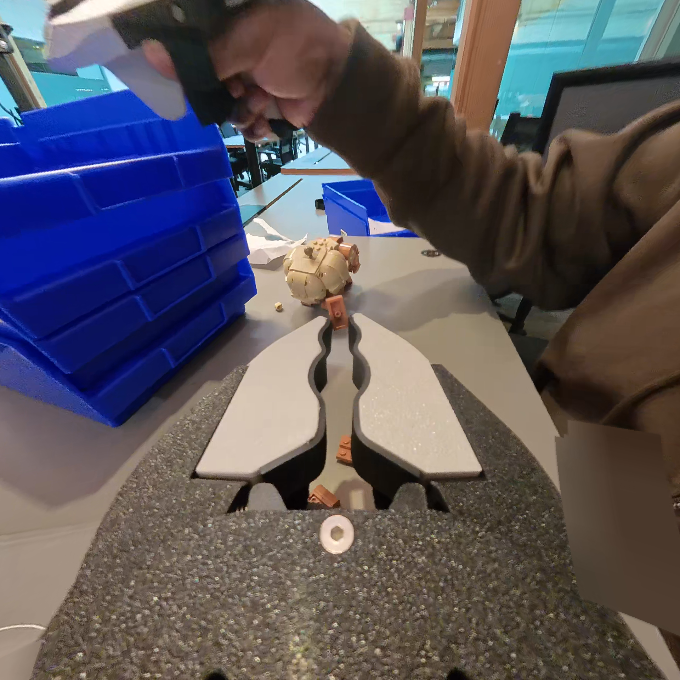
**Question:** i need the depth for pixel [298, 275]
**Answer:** 0.322 m

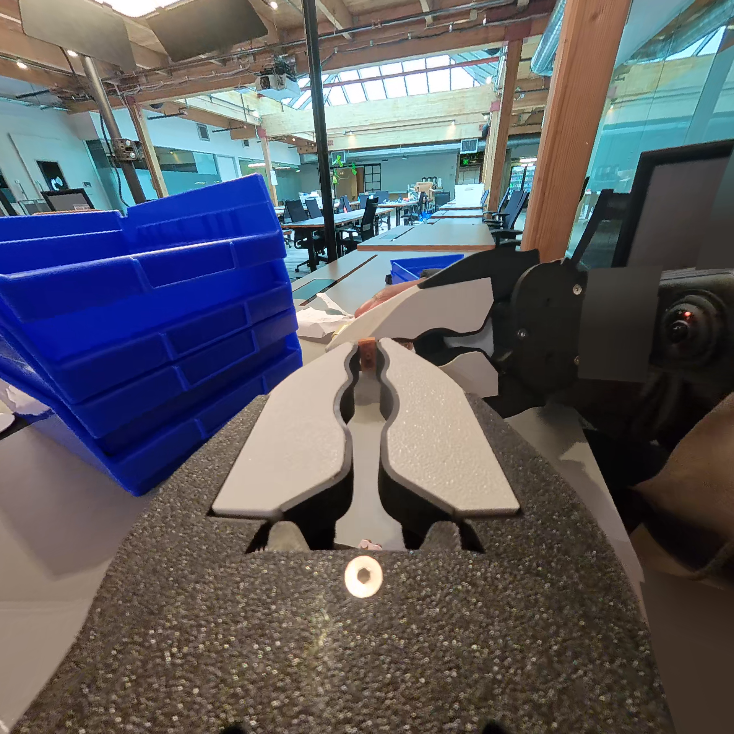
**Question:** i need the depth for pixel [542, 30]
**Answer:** 4.224 m

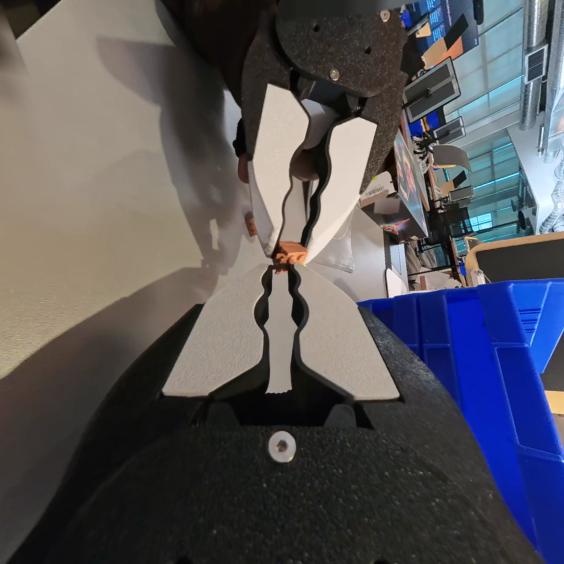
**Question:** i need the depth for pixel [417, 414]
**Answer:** 0.060 m

